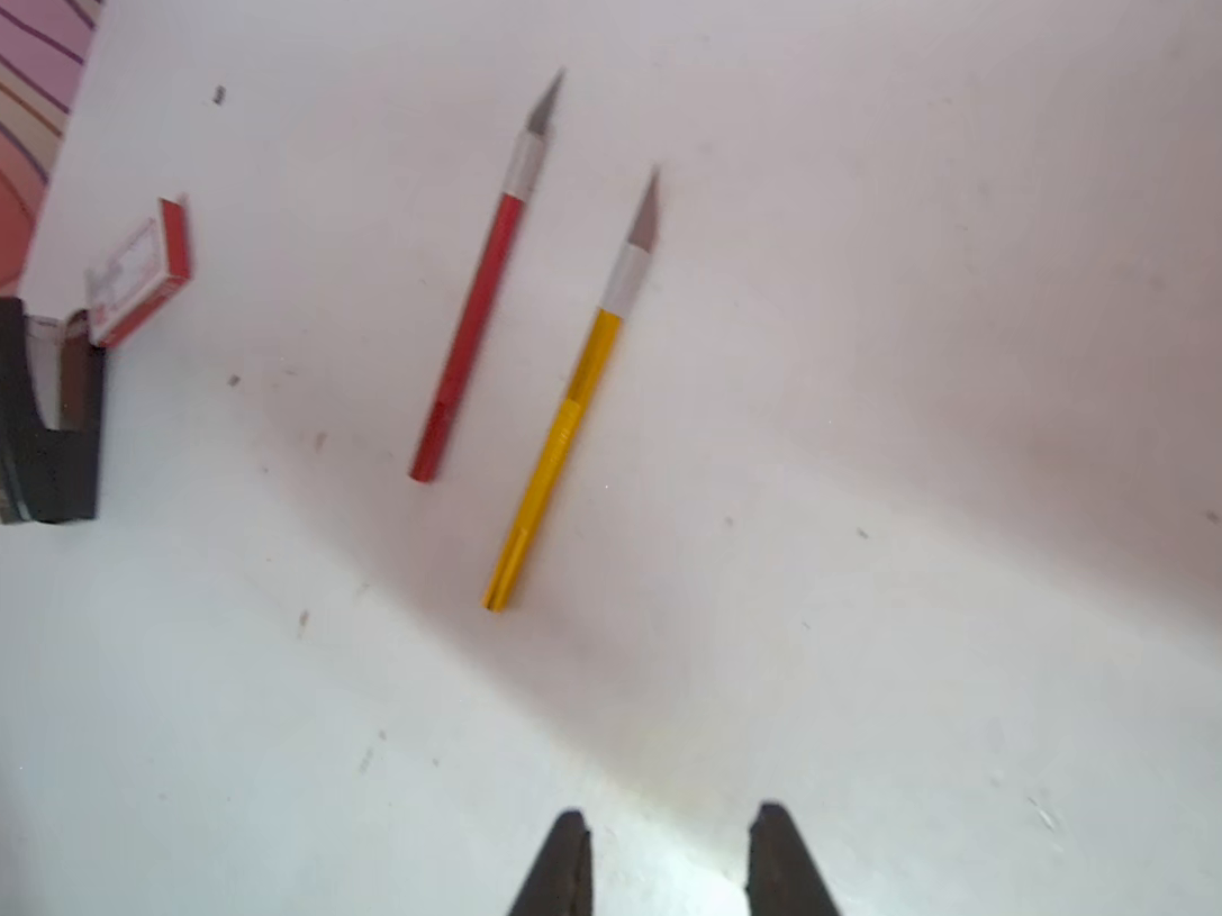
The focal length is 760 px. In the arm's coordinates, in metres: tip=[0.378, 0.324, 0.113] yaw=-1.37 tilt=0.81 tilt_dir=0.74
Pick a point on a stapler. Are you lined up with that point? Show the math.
Stapler: at (30, 411)
Spot straight below the gripper: (876, 726)
Offset right in the image ≈ -0.377 m
Offset up in the image ≈ 0.102 m
Image right, in the arm's axes = (cos(yaw), sin(yaw)) = (cos(-1.37), sin(-1.37)) = (0.199, -0.980)
Image up, in the arm's axes = (-sin(yaw), cos(yaw)) = (0.980, 0.199)
Move = offset right × image right + offset up × image up = -0.377 × (0.199, -0.980) + 0.102 × (0.980, 0.199) = (0.025, 0.390) m
Target = tip + move = (0.378, 0.324) + (0.025, 0.390) = (0.403, 0.714) m
Length of the move = √(0.025² + 0.390²) = 0.391 m
Lined up (within 0.02 m)? 0.391 ≥ 0.02, so no
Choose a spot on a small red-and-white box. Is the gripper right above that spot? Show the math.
Small red-and-white box: at (138, 274)
Spot straight below the gripper: (876, 726)
Offset right in the image ≈ -0.334 m
Offset up in the image ≈ 0.163 m
Image right, in the arm's axes = (cos(yaw), sin(yaw)) = (cos(-1.37), sin(-1.37)) = (0.199, -0.980)
Image up, in the arm's axes = (-sin(yaw), cos(yaw)) = (0.980, 0.199)
Move = offset right × image right + offset up × image up = -0.334 × (0.199, -0.980) + 0.163 × (0.980, 0.199) = (0.093, 0.360) m
Target = tip + move = (0.378, 0.324) + (0.093, 0.360) = (0.471, 0.684) m
Length of the move = √(0.093² + 0.360²) = 0.372 m
Lined up (within 0.02 m)? 0.372 ≥ 0.02, so no
